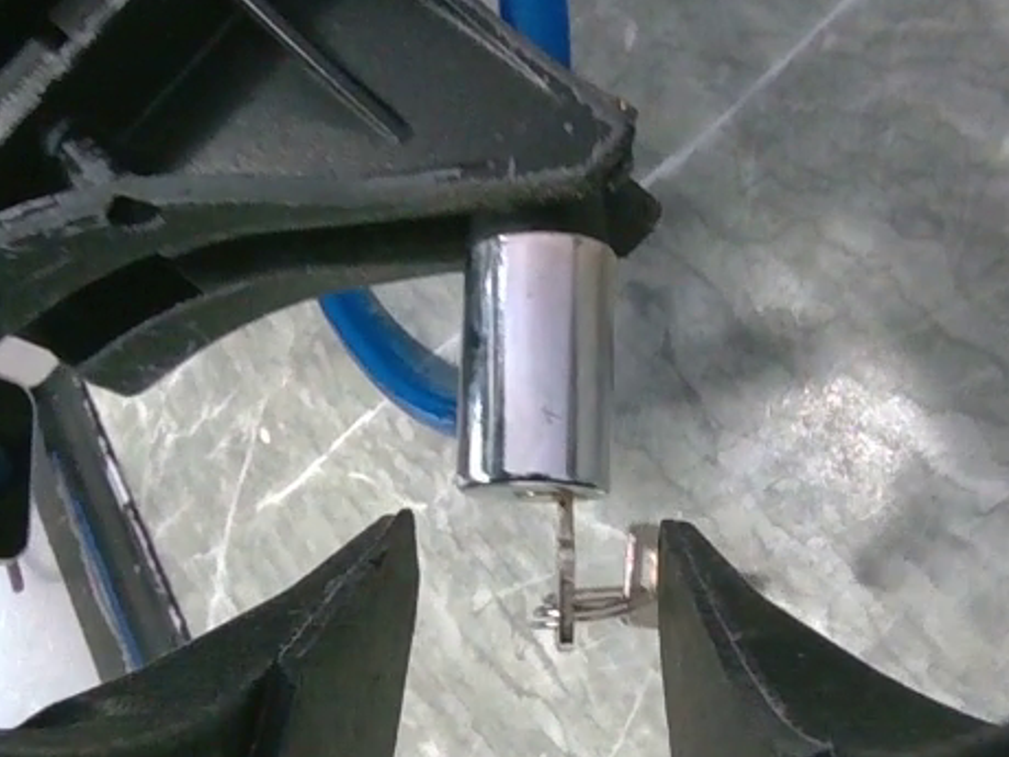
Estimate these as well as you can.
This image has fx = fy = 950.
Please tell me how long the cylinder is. 1.6 inches
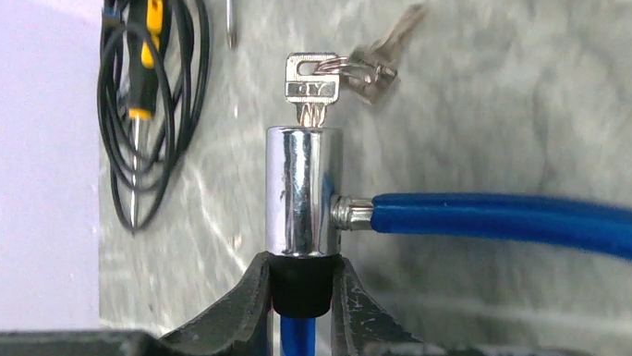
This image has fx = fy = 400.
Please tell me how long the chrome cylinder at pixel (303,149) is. 1.5 inches
